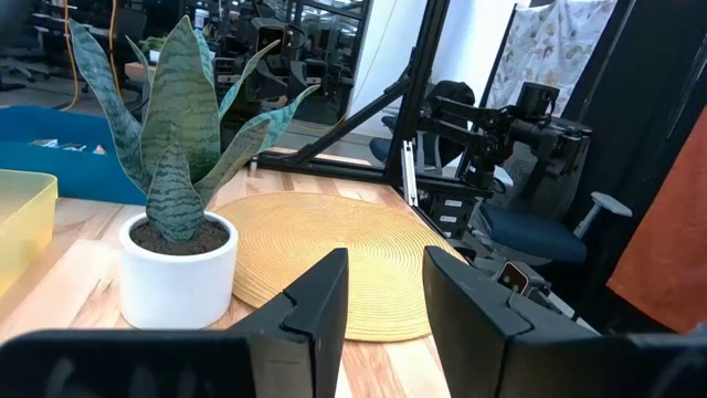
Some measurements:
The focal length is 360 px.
- fingertips to the white pot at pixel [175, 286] along approach axis: 146 mm
- side shift to align with the white pot: Left: 155 mm
- Wrist-cam up/down from the gripper's centerline toward the white pot: Down
